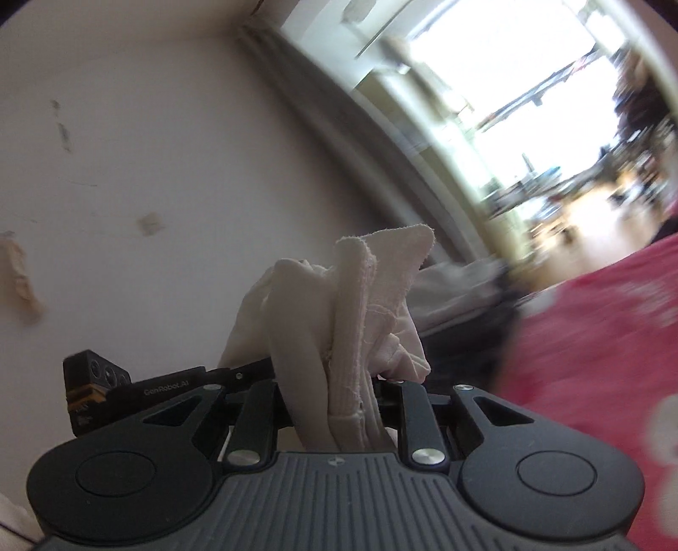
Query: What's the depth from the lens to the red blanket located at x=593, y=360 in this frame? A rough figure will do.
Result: 16 inches
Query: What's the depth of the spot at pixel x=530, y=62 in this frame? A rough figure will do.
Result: 75 inches
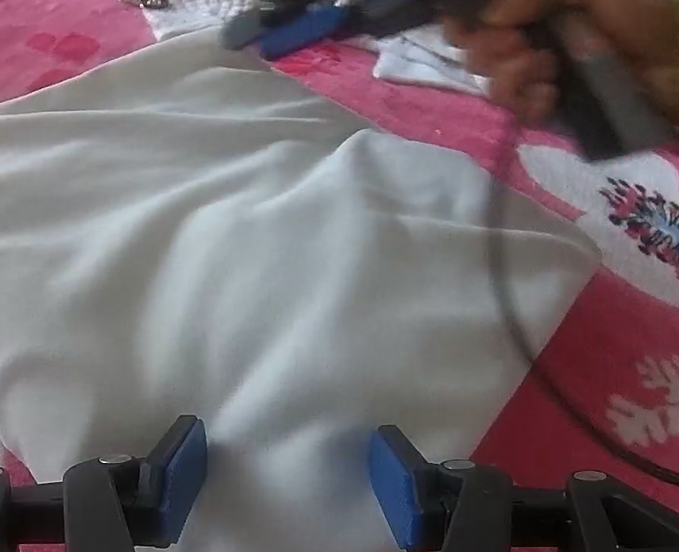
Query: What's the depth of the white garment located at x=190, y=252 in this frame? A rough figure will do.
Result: 8 inches
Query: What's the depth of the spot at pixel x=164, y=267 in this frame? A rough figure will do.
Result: 7 inches
